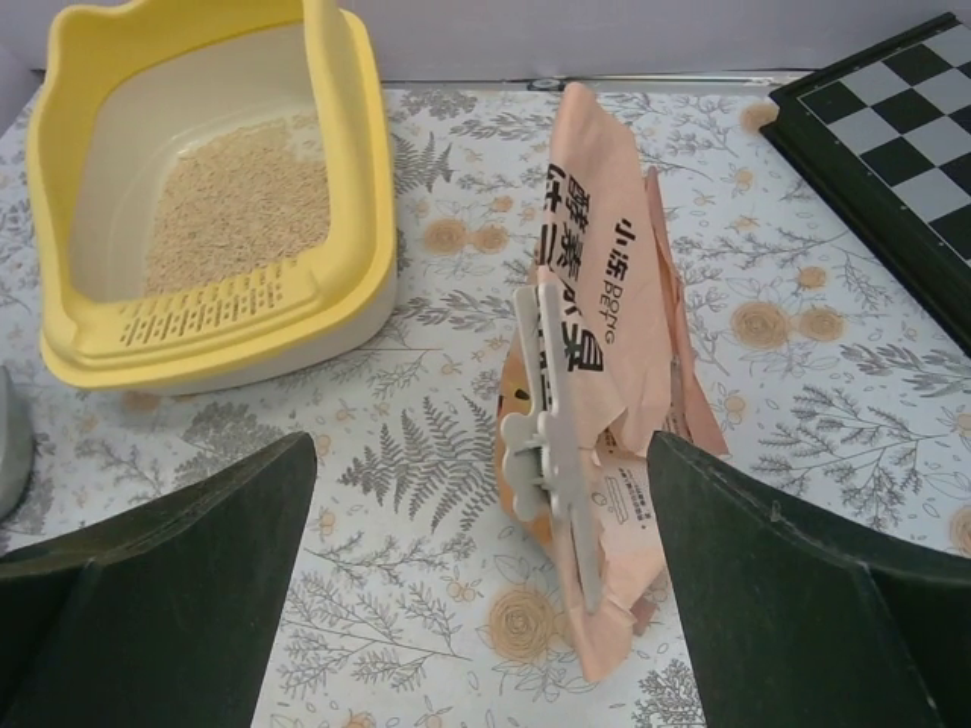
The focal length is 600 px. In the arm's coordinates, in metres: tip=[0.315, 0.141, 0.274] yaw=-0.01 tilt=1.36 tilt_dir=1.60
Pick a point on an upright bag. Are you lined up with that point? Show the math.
Upright bag: pixel (607, 304)
Where the gripper would land if lowered straight down: (564, 589)
Offset right in the picture: about 0.040 m
Offset up in the picture: about 0.121 m
Picture right, in the arm's axes = (cos(yaw), sin(yaw)) = (cos(-0.01), sin(-0.01)) = (1.000, -0.010)
Picture up, in the arm's axes = (-sin(yaw), cos(yaw)) = (0.010, 1.000)
Move = offset right * picture right + offset up * picture up = 0.040 * (1.000, -0.010) + 0.121 * (0.010, 1.000) = (0.041, 0.121) m
Goal = tip + move = (0.315, 0.141) + (0.041, 0.121) = (0.356, 0.262) m
Length of the move = sqrt(0.041^2 + 0.121^2) = 0.128 m
Lined up (within 0.02 m)? 0.128 >= 0.02, so no
